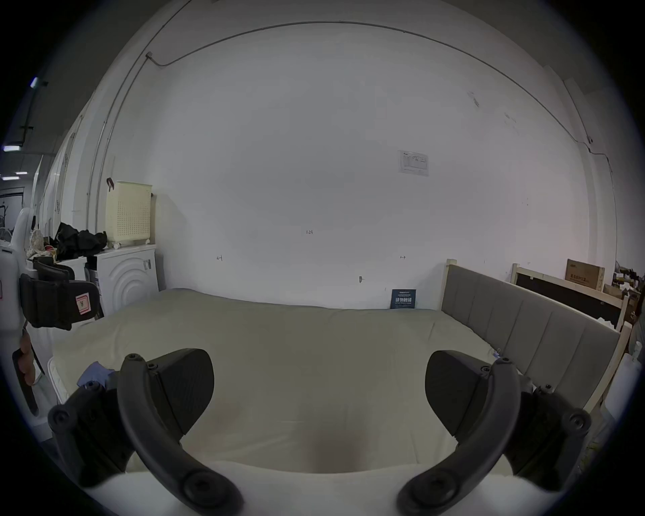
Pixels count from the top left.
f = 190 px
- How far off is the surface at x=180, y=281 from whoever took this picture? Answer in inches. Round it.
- 50 inches
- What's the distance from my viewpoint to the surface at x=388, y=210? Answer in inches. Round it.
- 44 inches
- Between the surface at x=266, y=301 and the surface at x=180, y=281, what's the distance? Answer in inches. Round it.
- 30 inches
